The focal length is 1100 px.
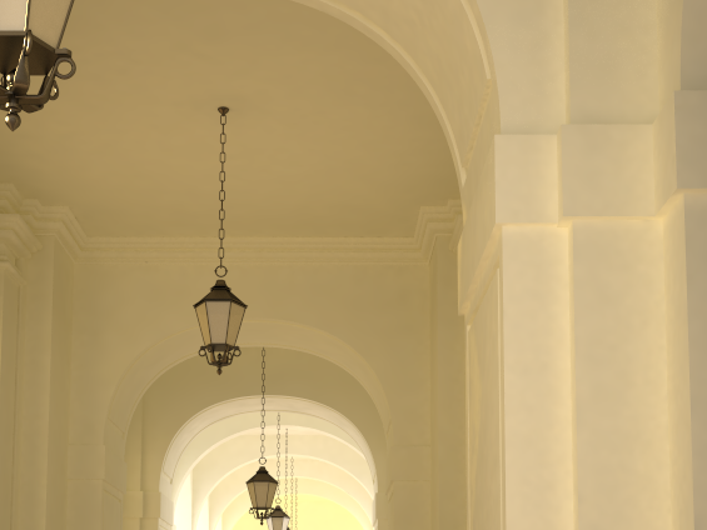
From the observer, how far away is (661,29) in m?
5.37

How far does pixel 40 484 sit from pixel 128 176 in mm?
3555

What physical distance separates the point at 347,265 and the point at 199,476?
46.0ft

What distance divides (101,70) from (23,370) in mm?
4048

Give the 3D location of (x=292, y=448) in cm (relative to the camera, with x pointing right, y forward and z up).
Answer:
(-151, 2693, -447)

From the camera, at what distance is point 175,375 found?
1824cm

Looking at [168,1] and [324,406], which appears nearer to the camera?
[168,1]

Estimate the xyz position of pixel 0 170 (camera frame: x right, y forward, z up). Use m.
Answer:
(-3.77, 12.11, 0.98)

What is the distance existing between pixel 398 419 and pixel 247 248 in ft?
9.38

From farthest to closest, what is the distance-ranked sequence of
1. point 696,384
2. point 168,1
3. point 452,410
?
point 452,410 → point 168,1 → point 696,384

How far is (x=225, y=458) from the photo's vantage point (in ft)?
88.0

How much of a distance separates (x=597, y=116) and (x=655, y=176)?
39cm

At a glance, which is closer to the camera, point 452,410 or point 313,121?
point 313,121

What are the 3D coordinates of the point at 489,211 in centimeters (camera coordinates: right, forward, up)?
(64, 540, 24)

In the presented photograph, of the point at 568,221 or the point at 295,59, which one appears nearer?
the point at 568,221

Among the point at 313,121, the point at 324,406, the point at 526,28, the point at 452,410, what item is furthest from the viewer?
the point at 324,406

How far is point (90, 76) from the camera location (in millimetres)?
10262

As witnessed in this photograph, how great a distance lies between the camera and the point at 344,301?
45.9 feet

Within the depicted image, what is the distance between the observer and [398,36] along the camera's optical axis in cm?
682

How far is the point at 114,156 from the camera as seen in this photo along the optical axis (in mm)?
11812

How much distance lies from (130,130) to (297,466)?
67.4 feet

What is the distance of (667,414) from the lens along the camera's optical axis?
16.0 ft

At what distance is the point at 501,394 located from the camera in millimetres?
5069
